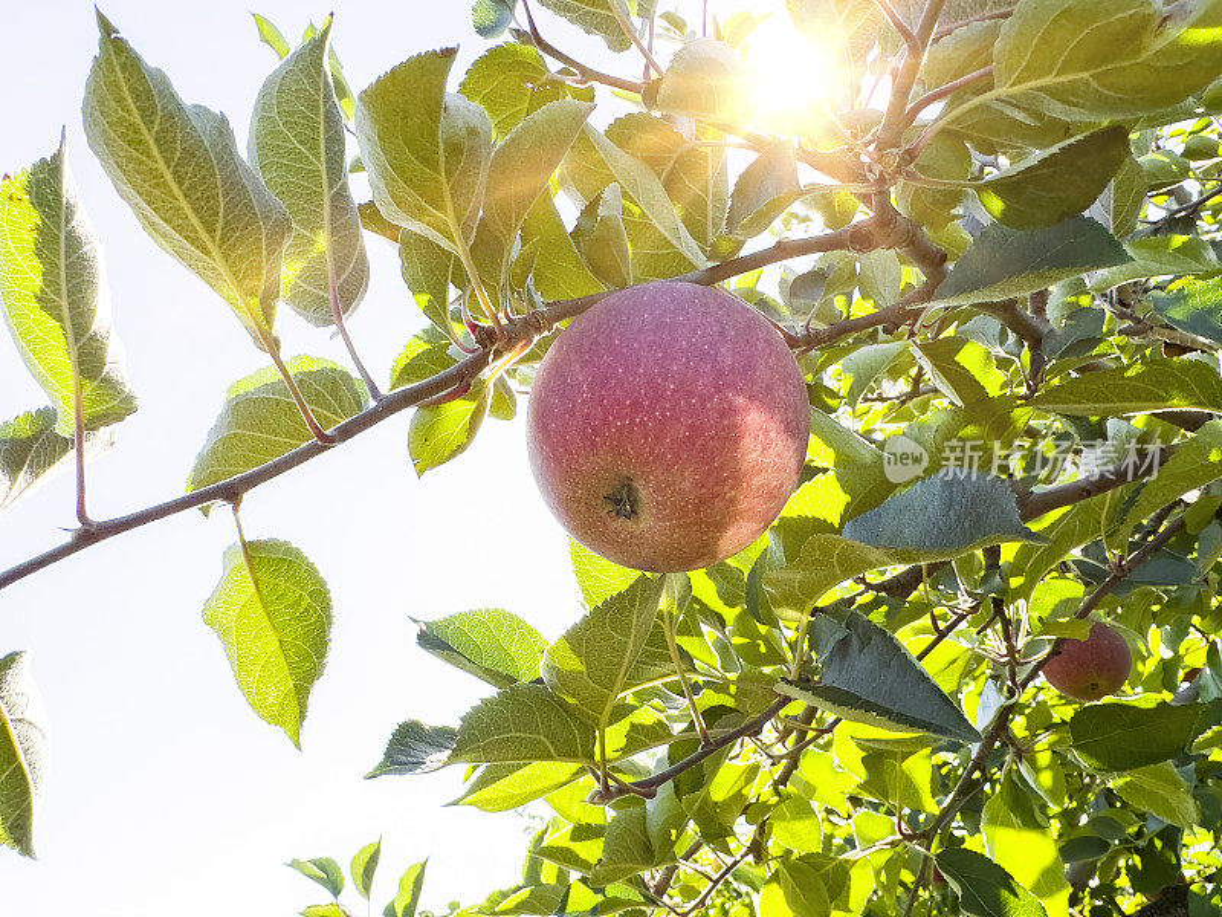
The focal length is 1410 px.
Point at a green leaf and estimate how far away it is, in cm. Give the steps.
Position in the image: (188, 181)
Opposite edges: (100, 12), (271, 346)
Span in pixels = √((271 - 100)² + (346 - 12)²) = 375 px
Actual span ≈ 8.5 cm
Depth = focal length · actual span / span in pixels = 1410 · 8.5 / 375 = 32.0 cm
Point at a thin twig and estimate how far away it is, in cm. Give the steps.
Position in the image: (700, 754)
Opposite edges: (604, 801), (792, 702)
Span in pixels = √((792 - 604)² + (801 - 702)²) = 212 px
Actual span ≈ 6.5 cm
Depth = focal length · actual span / span in pixels = 1410 · 6.5 / 212 = 43.2 cm
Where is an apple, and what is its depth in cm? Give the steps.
Position in the image: (668, 425)
Opposite edges: (619, 563), (717, 291)
Span in pixels = √((717 - 619)² + (563 - 291)²) = 289 px
Actual span ≈ 6.9 cm
Depth = focal length · actual span / span in pixels = 1410 · 6.9 / 289 = 33.7 cm
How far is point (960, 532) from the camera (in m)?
0.328
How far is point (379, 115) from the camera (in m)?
0.317
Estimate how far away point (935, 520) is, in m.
0.332
